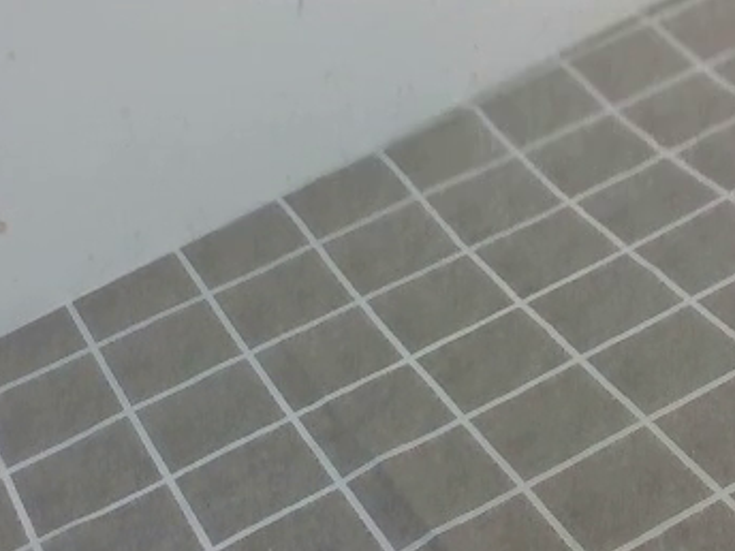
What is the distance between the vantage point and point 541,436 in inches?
17.30

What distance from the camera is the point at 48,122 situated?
47.1 centimetres

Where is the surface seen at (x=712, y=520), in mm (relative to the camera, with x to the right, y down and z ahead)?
(109, 77, 399)

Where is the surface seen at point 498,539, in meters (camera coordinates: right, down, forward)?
(0.042, 0.085, 0.409)

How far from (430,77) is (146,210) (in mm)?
134

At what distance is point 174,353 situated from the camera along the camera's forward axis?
0.508 meters

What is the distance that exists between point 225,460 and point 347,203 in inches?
5.81

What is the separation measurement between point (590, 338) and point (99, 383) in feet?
0.622

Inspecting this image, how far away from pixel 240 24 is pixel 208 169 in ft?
0.199

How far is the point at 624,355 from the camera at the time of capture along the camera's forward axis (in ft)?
1.515

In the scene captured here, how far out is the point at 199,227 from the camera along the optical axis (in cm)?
53.3

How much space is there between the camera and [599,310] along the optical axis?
1.584 feet

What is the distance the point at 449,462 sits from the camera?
0.438 m

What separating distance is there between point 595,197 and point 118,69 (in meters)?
0.197

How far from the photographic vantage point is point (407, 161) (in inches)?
22.79

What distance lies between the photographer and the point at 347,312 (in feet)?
1.667

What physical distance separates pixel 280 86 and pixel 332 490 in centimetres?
16.7

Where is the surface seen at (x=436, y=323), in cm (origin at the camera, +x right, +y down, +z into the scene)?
(2.7, 1.8, 49.3)
